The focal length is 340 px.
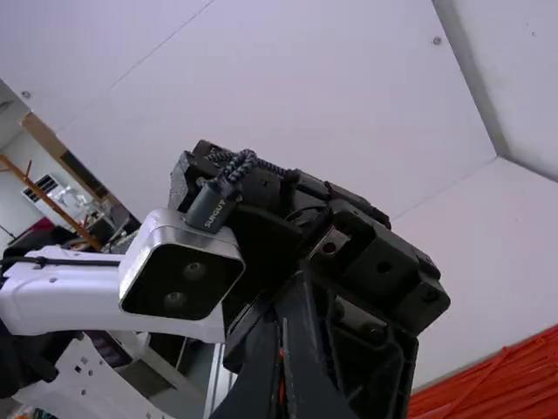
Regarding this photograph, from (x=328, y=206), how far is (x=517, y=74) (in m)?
0.636

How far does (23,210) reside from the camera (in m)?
3.465

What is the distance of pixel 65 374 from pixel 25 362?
0.135ft

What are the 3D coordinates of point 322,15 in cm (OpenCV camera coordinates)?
(7.9, -37.4, 64.0)

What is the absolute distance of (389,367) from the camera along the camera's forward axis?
0.143m

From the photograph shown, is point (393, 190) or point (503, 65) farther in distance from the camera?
point (393, 190)

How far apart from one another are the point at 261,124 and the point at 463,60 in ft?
1.428

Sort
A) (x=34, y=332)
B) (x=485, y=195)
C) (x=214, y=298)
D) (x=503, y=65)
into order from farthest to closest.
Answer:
(x=485, y=195) > (x=503, y=65) > (x=34, y=332) > (x=214, y=298)

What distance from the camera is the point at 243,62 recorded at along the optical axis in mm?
665

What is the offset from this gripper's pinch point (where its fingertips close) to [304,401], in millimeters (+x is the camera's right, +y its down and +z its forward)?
(3, -4, -38)

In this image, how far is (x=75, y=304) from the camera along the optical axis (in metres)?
0.266

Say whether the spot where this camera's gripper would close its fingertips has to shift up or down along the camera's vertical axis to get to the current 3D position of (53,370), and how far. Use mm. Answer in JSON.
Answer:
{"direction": "down", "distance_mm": 111}

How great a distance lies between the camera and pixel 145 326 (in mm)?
273

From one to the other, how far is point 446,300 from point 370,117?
2.086ft

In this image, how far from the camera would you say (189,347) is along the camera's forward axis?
217.9 cm

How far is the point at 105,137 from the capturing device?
0.710 meters

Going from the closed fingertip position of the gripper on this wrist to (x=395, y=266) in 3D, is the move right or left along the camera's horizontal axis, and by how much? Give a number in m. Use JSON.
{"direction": "right", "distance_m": 0.051}

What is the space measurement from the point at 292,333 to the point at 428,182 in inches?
31.47

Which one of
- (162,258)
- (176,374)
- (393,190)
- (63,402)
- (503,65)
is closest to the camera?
(162,258)

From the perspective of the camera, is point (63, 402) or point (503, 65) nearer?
point (63, 402)

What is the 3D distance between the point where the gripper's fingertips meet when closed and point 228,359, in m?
0.085

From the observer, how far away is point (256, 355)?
0.072 meters

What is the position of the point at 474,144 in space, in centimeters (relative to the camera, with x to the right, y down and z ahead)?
(43.9, -15.6, 76.6)

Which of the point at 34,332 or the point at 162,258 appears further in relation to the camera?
the point at 34,332

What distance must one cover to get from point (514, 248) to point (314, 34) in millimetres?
527

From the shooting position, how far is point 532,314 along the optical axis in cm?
47.3

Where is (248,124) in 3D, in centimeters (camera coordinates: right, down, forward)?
(-6.7, -18.7, 71.7)
